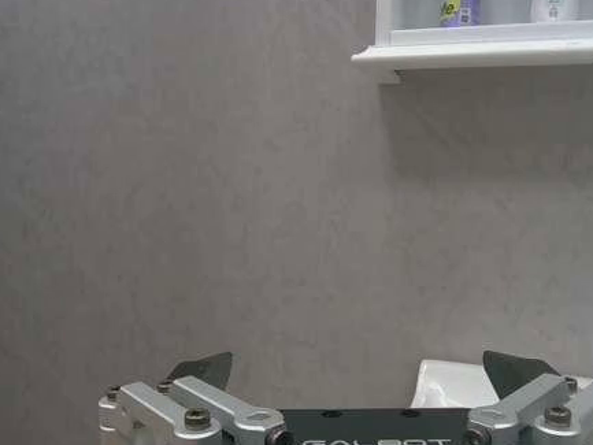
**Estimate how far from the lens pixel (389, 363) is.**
Roughly 73 centimetres.

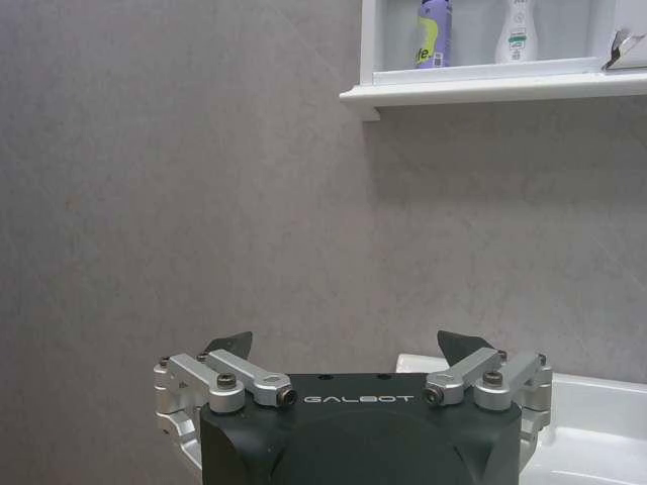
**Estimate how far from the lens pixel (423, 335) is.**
Roughly 62 centimetres.

